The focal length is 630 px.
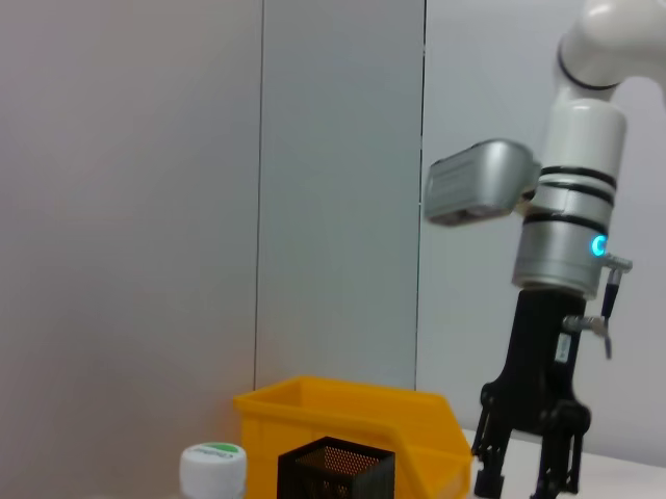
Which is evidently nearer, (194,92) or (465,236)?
(194,92)

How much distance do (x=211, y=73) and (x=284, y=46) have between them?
0.437ft

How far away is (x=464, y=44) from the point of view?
40.41 inches

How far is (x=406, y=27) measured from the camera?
1006mm

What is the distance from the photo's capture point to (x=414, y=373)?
3.518 ft

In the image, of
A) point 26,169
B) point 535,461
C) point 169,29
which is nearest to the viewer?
point 26,169

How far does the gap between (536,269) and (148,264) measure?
1.140ft

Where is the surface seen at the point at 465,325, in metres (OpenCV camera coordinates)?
(0.227, 0.120, 1.032)

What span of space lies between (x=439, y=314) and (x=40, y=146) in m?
0.712

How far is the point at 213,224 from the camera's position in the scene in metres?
0.668

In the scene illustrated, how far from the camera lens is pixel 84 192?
21.35 inches

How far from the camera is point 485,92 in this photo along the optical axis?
1010mm

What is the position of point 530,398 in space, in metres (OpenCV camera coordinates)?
(0.152, 0.110, 0.476)

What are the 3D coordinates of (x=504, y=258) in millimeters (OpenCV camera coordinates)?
(280, 10, 1001)

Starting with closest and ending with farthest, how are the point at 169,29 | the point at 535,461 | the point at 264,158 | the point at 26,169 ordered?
the point at 26,169 < the point at 169,29 < the point at 264,158 < the point at 535,461

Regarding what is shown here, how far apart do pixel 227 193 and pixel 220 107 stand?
91mm

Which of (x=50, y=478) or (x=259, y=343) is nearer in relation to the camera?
(x=50, y=478)

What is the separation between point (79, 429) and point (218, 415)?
166 mm

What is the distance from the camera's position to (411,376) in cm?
106.5

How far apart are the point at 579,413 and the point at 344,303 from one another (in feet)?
1.472

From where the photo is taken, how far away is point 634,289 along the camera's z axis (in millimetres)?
911

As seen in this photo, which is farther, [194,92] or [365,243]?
[365,243]

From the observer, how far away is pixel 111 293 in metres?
0.568
